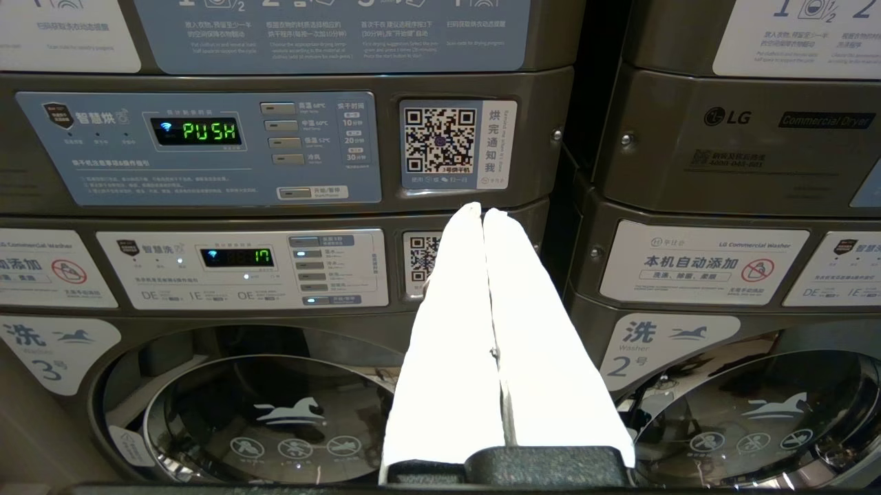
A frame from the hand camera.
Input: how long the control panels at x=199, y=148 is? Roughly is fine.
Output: 0.28 m, roughly.
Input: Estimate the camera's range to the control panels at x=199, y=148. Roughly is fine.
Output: It's about 0.38 m away.
